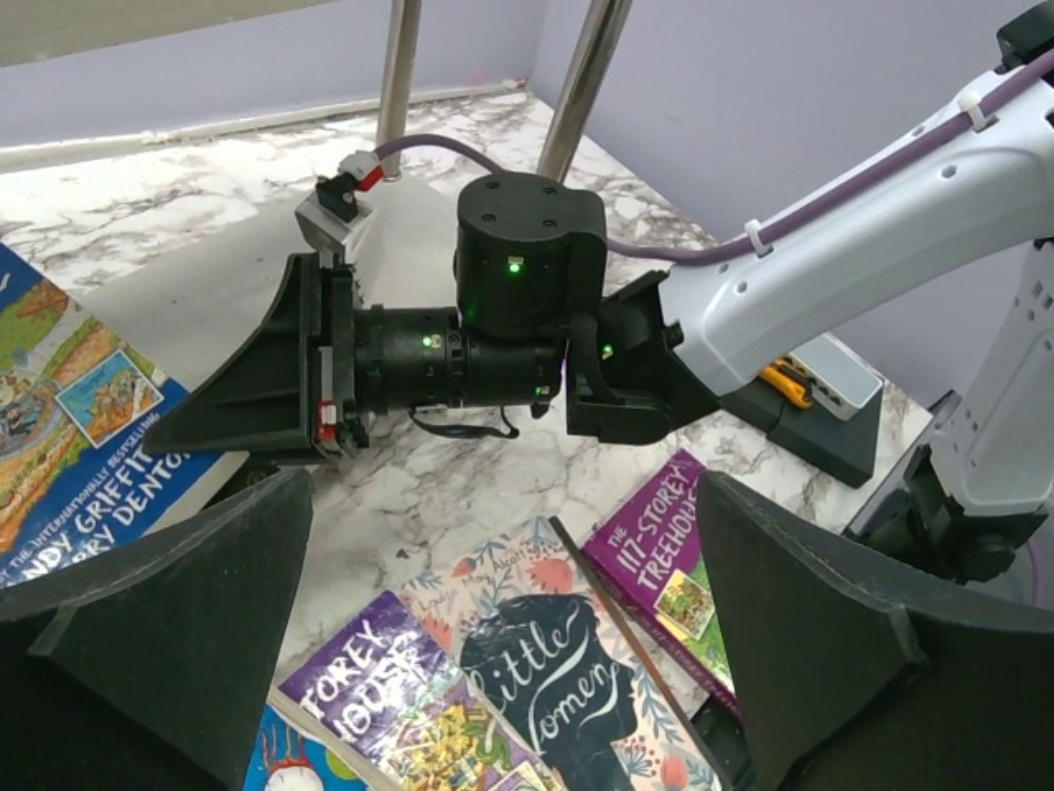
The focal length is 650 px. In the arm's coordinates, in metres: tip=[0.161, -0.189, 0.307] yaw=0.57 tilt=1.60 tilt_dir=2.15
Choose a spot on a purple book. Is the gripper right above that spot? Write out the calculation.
Purple book: pixel (646, 552)
Going straight down, the gripper lands at: (387, 751)
Gap right in the image ≈ 0.172 m
Gap up in the image ≈ 0.149 m
Image right, in the arm's axes = (cos(yaw), sin(yaw)) = (cos(0.57), sin(0.57)) = (0.842, 0.540)
Image up, in the arm's axes = (-sin(yaw), cos(yaw)) = (-0.540, 0.842)
Move = gap right · image right + gap up · image up = 0.172 · (0.842, 0.540) + 0.149 · (-0.540, 0.842) = (0.064, 0.218) m
Target = tip + move = (0.161, -0.189) + (0.064, 0.218) = (0.225, 0.029) m
Length of the move = √(0.064² + 0.218²) = 0.227 m
Lined up (within 0.02 m)? 0.227 ≥ 0.02, so no
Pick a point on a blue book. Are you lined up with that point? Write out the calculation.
Blue book: pixel (83, 490)
Going straight down, the gripper lands at: (387, 751)
Gap right in the image ≈ -0.162 m
Gap up in the image ≈ 0.084 m
Image right, in the arm's axes = (cos(yaw), sin(yaw)) = (cos(0.57), sin(0.57)) = (0.842, 0.540)
Image up, in the arm's axes = (-sin(yaw), cos(yaw)) = (-0.540, 0.842)
Move = gap right · image right + gap up · image up = -0.162 · (0.842, 0.540) + 0.084 · (-0.540, 0.842) = (-0.182, -0.017) m
Target = tip + move = (0.161, -0.189) + (-0.182, -0.017) = (-0.021, -0.206) m
Length of the move = √((-0.182)² + (-0.017)²) = 0.183 m
Lined up (within 0.02 m)? 0.183 ≥ 0.02, so no
